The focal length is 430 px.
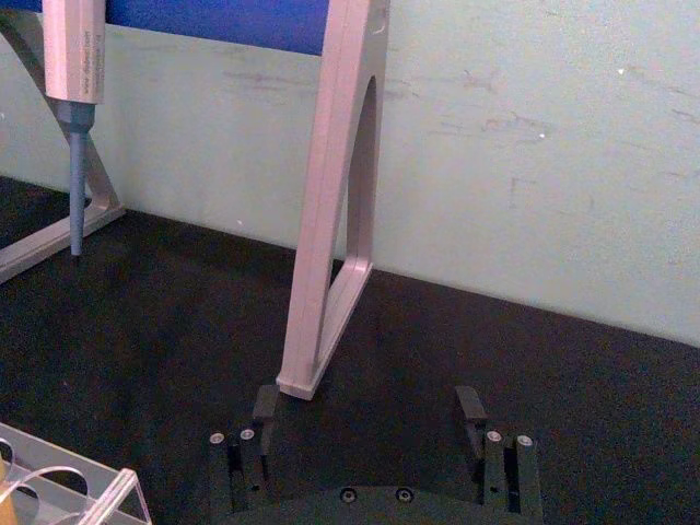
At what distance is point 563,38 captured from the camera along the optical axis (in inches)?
11.81

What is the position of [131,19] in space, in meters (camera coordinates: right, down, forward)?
(-0.125, -0.141, 0.247)

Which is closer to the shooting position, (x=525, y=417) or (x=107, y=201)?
(x=525, y=417)

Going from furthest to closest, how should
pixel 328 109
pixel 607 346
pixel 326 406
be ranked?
pixel 607 346
pixel 326 406
pixel 328 109

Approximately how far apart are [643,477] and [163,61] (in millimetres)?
489

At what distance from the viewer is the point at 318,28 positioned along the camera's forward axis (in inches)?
8.73

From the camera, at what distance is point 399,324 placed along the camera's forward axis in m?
0.360

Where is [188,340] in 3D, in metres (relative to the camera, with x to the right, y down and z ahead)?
(-0.119, 0.059, 0.324)

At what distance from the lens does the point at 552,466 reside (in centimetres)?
26.6

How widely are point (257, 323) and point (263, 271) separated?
0.072m

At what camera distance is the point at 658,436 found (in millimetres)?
294

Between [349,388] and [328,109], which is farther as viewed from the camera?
[349,388]

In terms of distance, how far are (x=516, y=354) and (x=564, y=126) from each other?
182 mm

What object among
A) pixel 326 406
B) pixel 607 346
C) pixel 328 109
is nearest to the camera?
pixel 328 109

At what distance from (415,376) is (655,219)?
0.766ft

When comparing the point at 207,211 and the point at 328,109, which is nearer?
the point at 328,109

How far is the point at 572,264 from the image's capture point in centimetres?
38.0

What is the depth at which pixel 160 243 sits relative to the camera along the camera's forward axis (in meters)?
0.430

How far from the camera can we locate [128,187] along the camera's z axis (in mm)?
472

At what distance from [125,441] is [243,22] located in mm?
249

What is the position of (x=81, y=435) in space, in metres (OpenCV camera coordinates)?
(-0.158, 0.103, 0.254)

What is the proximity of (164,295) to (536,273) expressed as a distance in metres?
0.329

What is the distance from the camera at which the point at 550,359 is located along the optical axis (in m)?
0.345
